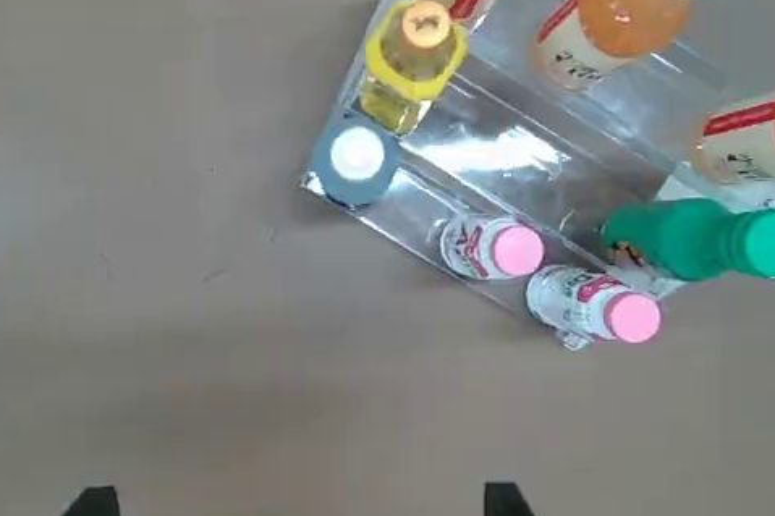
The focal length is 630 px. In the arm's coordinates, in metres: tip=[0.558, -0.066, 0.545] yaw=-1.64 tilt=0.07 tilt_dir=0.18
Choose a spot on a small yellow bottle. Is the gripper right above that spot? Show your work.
Small yellow bottle: at (416, 47)
Where the gripper would land: (344, 293)
Offset right in the image ~ 0.051 m
Offset up in the image ~ 0.176 m
Image right, in the arm's axes = (cos(yaw), sin(yaw)) = (cos(-1.64), sin(-1.64)) = (-0.069, -0.998)
Image up, in the arm's axes = (-sin(yaw), cos(yaw)) = (0.998, -0.069)
Move = offset right * image right + offset up * image up = 0.051 * (-0.069, -0.998) + 0.176 * (0.998, -0.069) = (0.172, -0.063) m
Target = tip + move = (0.558, -0.066) + (0.172, -0.063) = (0.730, -0.129) m
Distance to move = sqrt(0.172**2 + (-0.063)**2) = 0.183 m
Lined up (within 0.02 m)? 0.183 >= 0.02, so no
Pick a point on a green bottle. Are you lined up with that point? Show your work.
Green bottle: at (680, 238)
Where the gripper would land: (344, 293)
Offset right in the image ~ 0.256 m
Offset up in the image ~ 0.059 m
Image right, in the arm's axes = (cos(yaw), sin(yaw)) = (cos(-1.64), sin(-1.64)) = (-0.069, -0.998)
Image up, in the arm's axes = (-sin(yaw), cos(yaw)) = (0.998, -0.069)
Move = offset right * image right + offset up * image up = 0.256 * (-0.069, -0.998) + 0.059 * (0.998, -0.069) = (0.041, -0.260) m
Target = tip + move = (0.558, -0.066) + (0.041, -0.260) = (0.599, -0.326) m
Distance to move = sqrt(0.041**2 + (-0.260)**2) = 0.263 m
Lined up (within 0.02 m)? 0.263 >= 0.02, so no
